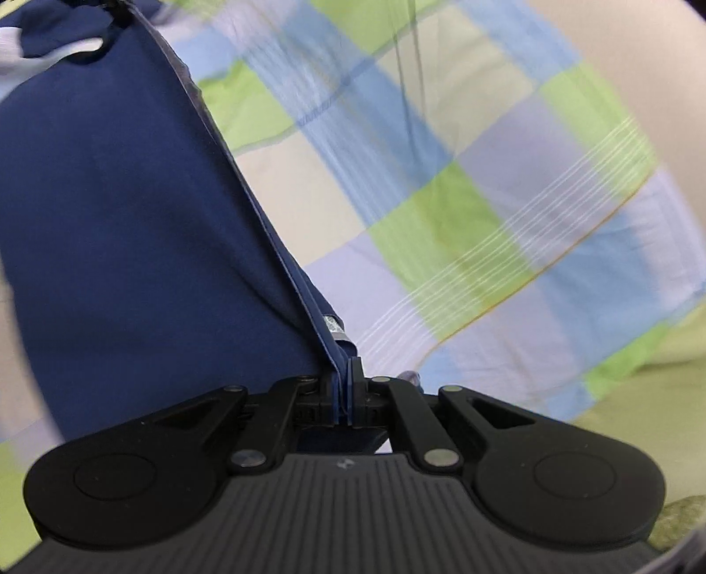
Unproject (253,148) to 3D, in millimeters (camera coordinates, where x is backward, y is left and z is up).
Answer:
(-360, 125, 181)

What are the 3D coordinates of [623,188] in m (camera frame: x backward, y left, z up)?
(-0.256, -0.291, 0.118)

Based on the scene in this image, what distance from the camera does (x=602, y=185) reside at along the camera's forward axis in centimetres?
26.7

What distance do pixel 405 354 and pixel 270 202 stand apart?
0.723 feet

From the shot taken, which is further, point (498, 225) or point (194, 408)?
point (498, 225)

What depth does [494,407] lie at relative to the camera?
8.2 centimetres

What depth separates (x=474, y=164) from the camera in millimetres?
326

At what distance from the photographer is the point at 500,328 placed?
1.086 ft

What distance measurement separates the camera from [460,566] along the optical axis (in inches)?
1.28

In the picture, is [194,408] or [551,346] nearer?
[194,408]

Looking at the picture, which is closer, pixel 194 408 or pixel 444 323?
pixel 194 408

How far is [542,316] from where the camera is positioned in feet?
1.043

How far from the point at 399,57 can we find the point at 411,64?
19mm

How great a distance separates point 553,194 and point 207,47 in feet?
1.639

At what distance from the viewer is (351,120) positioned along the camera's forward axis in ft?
1.154

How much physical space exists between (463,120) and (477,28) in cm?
13.0

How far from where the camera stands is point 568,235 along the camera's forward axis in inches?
11.65

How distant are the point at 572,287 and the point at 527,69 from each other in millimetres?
253

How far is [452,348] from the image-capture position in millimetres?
342

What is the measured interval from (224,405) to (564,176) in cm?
36.7

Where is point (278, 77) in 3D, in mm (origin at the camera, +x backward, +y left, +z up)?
(-359, 102, 290)
